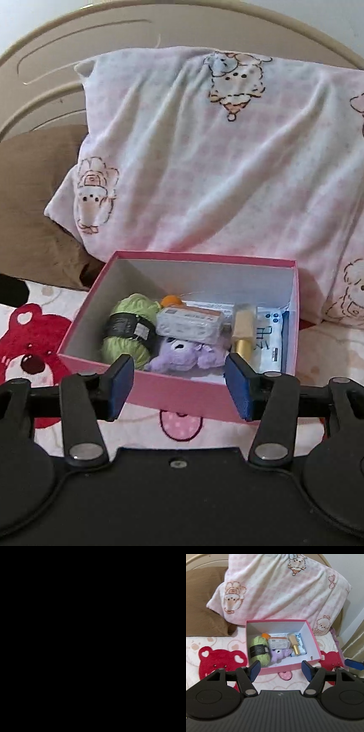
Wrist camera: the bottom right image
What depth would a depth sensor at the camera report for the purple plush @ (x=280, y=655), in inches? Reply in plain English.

The camera is separated from the purple plush @ (x=280, y=655) by 16.7 inches.

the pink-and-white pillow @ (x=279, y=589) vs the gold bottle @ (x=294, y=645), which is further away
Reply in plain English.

Of the two, the pink-and-white pillow @ (x=279, y=589) and the gold bottle @ (x=294, y=645), the farther is the gold bottle.

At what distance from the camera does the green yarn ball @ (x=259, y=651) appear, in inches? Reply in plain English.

The green yarn ball @ (x=259, y=651) lies at roughly 14.9 inches from the camera.

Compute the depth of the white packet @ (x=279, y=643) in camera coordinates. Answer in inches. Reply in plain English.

The depth of the white packet @ (x=279, y=643) is 16.6 inches.

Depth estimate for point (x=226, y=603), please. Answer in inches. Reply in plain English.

From where the picture was taken, point (x=226, y=603) is about 14.1 inches away.

